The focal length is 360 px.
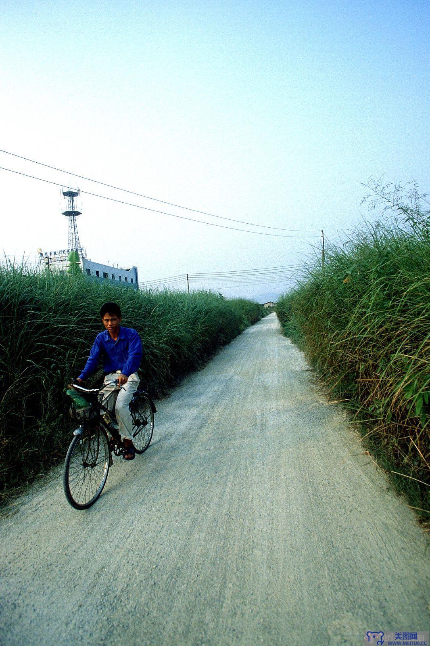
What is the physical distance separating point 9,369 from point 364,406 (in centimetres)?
399

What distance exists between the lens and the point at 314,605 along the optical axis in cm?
193

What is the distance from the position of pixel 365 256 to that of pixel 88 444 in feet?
11.9

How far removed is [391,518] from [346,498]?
38cm

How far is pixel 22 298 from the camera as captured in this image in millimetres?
4723

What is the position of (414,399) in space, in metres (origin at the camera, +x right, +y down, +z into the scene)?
(1.42, 0.54, 2.57)

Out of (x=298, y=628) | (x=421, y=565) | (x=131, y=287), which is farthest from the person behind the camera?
(x=131, y=287)

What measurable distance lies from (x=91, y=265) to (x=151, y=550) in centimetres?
1827

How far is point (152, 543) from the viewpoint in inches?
100.0

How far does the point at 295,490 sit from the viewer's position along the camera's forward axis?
310 cm

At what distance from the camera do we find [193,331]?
1005 cm

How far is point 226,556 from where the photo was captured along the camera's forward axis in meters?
2.36

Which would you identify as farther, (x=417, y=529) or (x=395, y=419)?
(x=395, y=419)

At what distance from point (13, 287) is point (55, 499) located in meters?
2.74

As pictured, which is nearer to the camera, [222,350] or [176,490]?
[176,490]

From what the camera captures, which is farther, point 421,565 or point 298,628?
point 421,565

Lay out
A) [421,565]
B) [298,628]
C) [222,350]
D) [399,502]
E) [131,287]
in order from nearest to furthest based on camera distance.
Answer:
[298,628]
[421,565]
[399,502]
[131,287]
[222,350]

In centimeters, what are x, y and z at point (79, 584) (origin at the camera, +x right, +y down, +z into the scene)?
(-83, 161, 222)

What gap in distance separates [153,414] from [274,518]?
2312 millimetres

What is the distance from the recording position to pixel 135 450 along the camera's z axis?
401 cm

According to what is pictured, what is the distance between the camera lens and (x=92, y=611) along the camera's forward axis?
202 cm

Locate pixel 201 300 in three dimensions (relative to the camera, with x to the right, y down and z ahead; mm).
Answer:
(-492, -800, 13109)

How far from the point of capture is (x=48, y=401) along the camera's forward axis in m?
4.20
